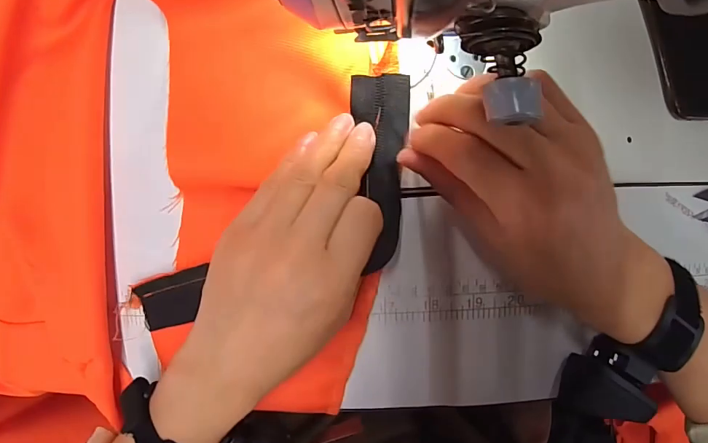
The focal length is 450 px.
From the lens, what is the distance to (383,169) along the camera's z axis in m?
0.236

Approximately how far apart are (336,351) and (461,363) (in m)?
0.075

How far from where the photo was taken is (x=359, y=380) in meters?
0.254

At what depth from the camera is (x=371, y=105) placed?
0.772 ft

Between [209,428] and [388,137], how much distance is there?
18.1cm

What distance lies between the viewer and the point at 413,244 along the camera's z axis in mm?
248

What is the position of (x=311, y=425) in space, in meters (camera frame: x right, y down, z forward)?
(-0.033, 0.186, 0.380)

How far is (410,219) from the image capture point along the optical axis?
248mm

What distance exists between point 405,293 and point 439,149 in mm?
93

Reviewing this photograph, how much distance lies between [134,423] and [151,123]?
0.594 feet

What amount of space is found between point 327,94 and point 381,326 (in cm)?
13.2

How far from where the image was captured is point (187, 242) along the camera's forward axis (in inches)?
10.13

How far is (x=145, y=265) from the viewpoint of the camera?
0.260 meters

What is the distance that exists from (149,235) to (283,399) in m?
0.132

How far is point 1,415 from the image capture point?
0.407 m

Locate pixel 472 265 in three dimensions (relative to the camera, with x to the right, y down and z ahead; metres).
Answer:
(0.067, 0.024, 0.245)

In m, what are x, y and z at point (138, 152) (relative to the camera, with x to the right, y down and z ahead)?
(-0.133, -0.045, 0.255)

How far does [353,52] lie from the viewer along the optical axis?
235 mm
